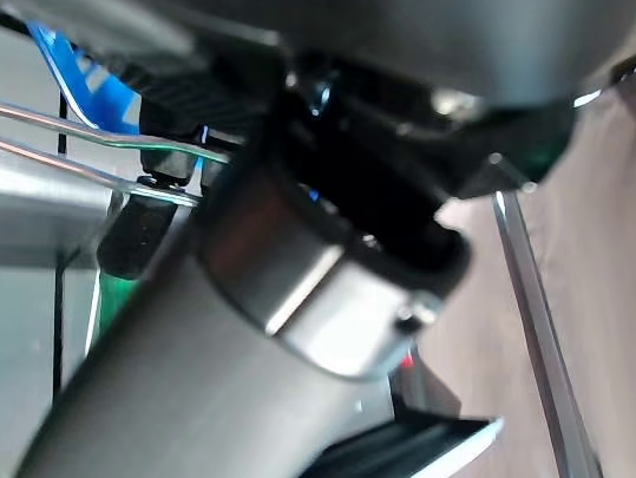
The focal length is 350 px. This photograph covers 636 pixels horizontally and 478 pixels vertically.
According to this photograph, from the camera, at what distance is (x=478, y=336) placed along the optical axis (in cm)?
108.0

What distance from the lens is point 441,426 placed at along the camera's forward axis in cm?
70.8

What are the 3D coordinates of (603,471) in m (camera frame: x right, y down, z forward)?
(0.693, 0.564, 0.828)

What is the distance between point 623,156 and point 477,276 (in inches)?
17.88

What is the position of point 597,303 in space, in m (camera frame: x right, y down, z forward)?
(0.693, 0.163, 0.895)

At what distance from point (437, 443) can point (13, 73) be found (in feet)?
3.076

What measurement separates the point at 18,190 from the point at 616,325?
116.2 cm

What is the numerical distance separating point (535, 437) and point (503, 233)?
573 millimetres

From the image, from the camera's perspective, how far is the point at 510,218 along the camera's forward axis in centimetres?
107.6

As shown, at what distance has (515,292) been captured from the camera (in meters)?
1.035

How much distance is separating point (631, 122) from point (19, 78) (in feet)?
4.199

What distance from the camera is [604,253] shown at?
0.900m

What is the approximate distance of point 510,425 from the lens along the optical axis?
986 millimetres

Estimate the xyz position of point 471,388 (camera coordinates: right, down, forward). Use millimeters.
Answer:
(468, 460, 1069)

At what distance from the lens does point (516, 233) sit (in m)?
1.058

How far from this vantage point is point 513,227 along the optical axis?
3.496 ft

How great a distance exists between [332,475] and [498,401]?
71.6cm

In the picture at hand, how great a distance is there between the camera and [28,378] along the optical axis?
1.523ft
